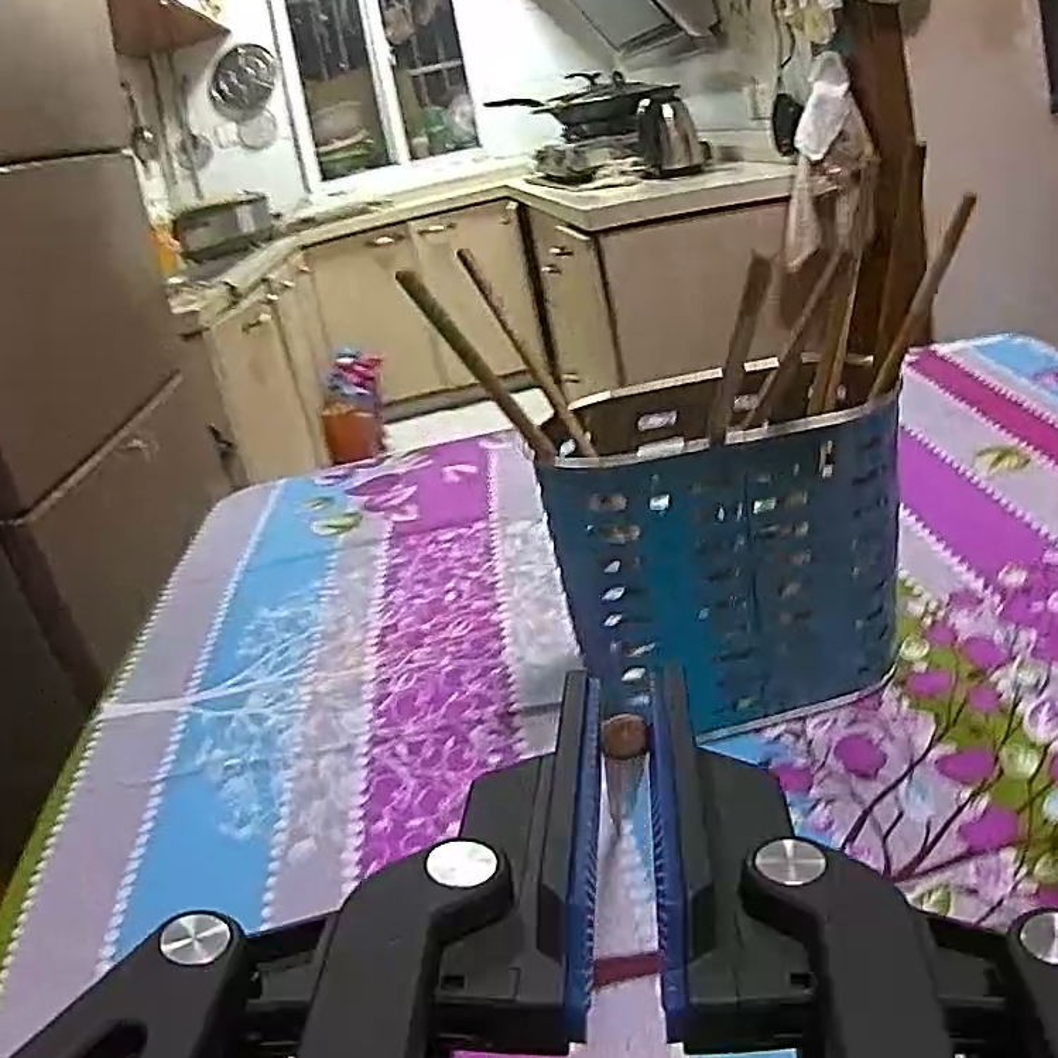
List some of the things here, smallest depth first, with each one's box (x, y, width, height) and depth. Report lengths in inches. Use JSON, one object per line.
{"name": "blue plastic basket", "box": [538, 372, 360, 367], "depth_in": 13.5}
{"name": "white plastic bag", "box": [783, 52, 90, 222], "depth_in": 60.3}
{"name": "electric kettle", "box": [637, 89, 72, 88], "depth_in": 80.4}

